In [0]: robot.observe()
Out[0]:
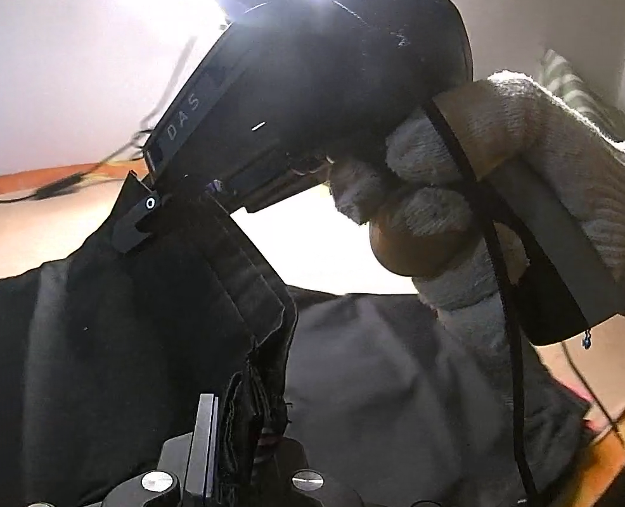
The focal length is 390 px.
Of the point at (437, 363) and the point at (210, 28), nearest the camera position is the point at (437, 363).
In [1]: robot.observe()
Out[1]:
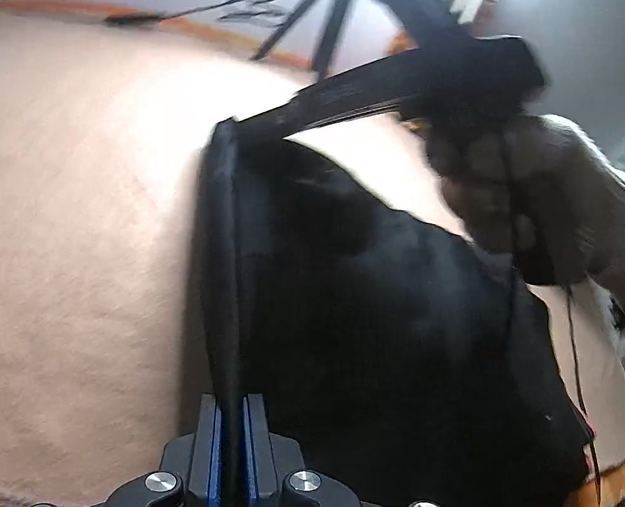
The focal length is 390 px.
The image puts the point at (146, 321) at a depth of 154 millimetres.
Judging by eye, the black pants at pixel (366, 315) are 182 millimetres from the camera.
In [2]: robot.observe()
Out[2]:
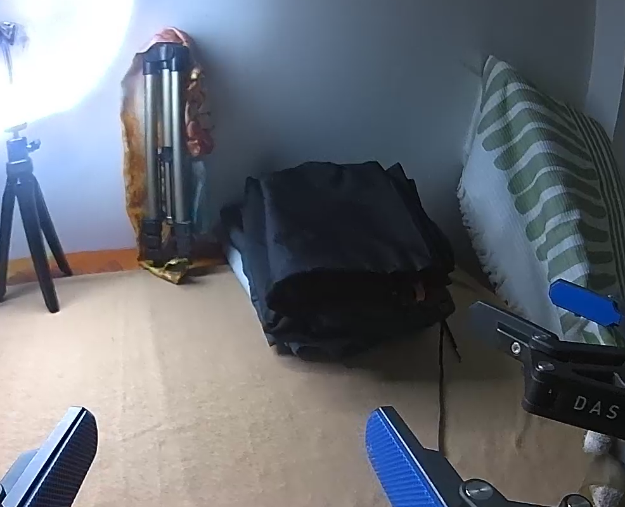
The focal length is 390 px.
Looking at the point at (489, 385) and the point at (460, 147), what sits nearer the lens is the point at (489, 385).
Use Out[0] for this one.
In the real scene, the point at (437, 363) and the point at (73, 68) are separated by 531 millimetres, point to point.
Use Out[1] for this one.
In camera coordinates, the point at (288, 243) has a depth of 189 millimetres.
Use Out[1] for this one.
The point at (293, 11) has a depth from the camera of 405 millimetres.
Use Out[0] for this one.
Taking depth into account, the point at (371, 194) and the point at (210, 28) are 464 millimetres apart.
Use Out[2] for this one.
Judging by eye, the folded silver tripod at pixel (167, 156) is 434 millimetres from the camera.
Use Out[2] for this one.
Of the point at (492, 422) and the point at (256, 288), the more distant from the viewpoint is the point at (256, 288).
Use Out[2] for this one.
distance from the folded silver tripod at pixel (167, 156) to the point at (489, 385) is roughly 448 millimetres
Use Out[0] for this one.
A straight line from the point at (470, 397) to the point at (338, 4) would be 248 millimetres long.
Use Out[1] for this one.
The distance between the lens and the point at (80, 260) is 155 millimetres.
